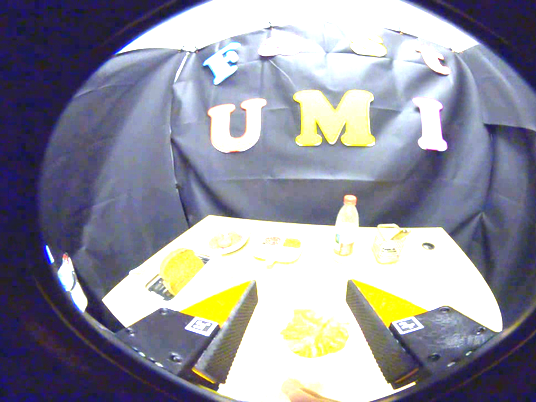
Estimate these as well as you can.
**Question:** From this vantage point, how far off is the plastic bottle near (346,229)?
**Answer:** 0.433m

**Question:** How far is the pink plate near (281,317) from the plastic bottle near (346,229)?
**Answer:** 0.302m

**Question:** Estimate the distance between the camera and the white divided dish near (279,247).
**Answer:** 0.576m

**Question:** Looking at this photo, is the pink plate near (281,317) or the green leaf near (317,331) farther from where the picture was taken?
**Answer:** The pink plate

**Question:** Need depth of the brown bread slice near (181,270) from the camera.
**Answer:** 0.262m

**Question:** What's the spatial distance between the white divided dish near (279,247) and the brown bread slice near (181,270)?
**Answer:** 0.370m

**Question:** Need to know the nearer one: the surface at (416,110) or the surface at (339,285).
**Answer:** The surface at (339,285)

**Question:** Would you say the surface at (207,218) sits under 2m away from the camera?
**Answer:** Yes

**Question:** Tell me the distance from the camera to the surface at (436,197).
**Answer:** 0.613m

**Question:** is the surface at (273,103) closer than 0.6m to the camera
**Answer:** No

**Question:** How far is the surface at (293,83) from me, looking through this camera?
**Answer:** 0.679m

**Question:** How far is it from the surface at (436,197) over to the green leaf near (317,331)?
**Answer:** 0.907m

